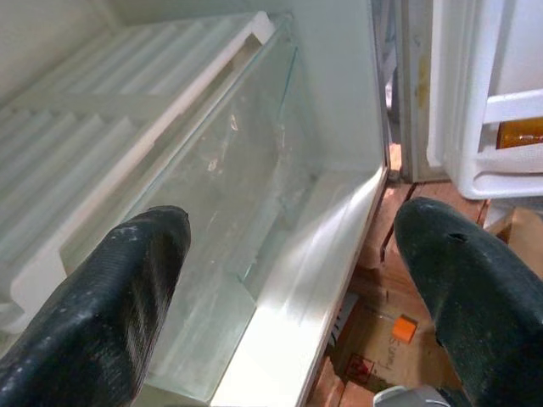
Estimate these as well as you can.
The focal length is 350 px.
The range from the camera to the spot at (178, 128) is 0.275 meters.
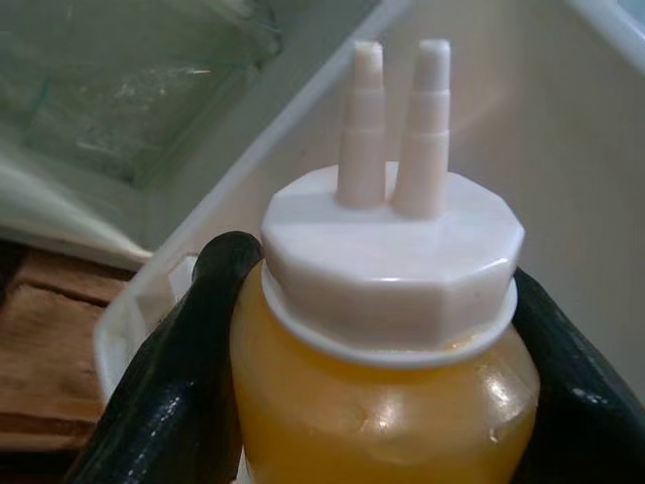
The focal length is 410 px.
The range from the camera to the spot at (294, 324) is 0.056 meters.
